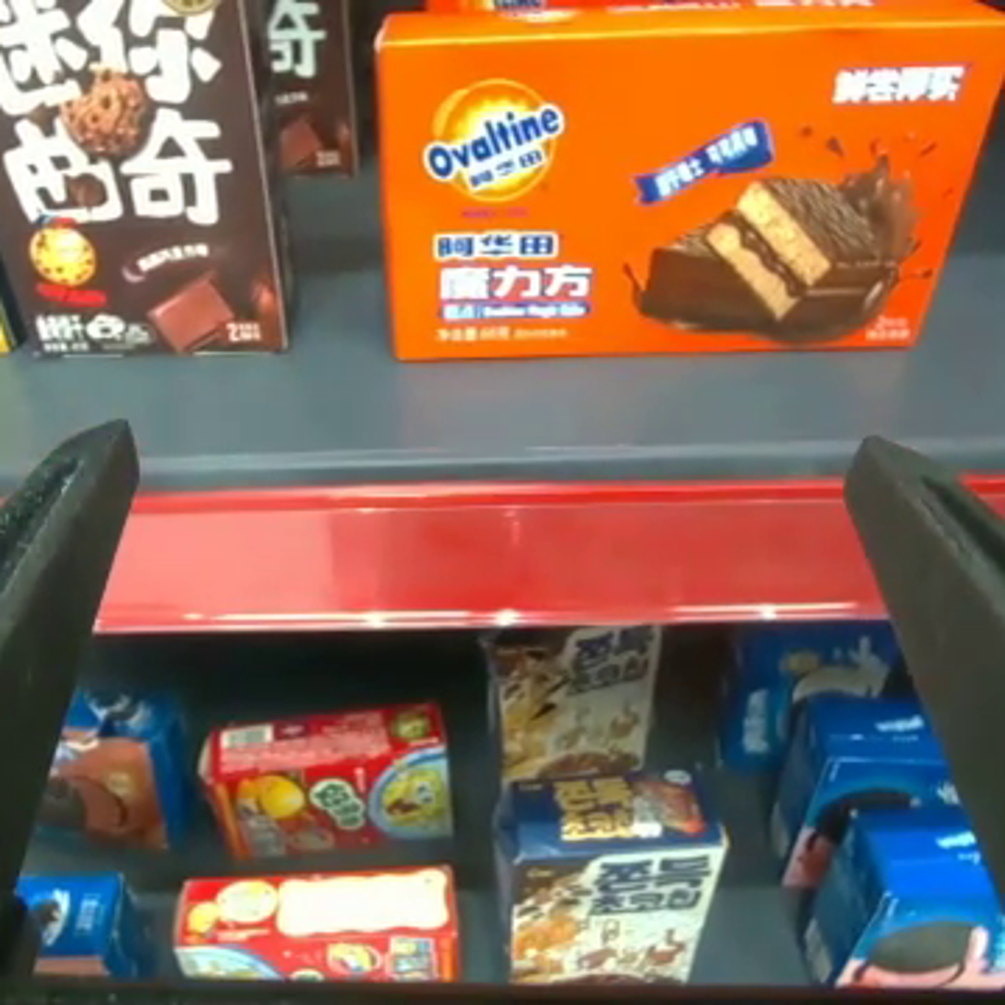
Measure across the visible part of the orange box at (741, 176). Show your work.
Real size ≈ 17.5 cm
Edge pixels: (384, 185), (970, 171)
Size in pixels = sqrt((970 - 384)^2 + (185 - 171)^2) = 586 px
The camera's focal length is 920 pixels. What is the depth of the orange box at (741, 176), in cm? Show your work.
Depth = focal length * real size / size in pixels = 920 * 17.5 / 586 = 27.5 cm
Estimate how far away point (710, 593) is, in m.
0.266
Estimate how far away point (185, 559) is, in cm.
26.8
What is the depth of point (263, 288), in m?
0.307
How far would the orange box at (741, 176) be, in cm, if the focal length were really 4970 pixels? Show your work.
Depth = focal length * real size / size in pixels = 4970 * 17.5 / 586 = 148.4 cm
